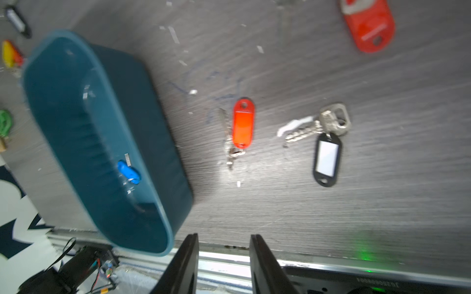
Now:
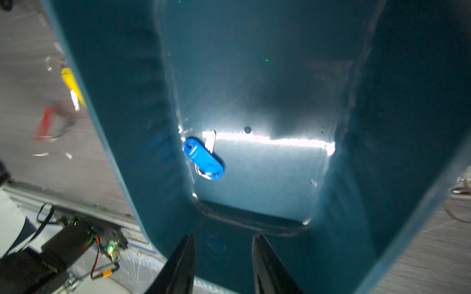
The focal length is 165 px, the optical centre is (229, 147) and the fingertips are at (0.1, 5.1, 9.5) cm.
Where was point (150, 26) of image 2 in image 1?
[83, 110]
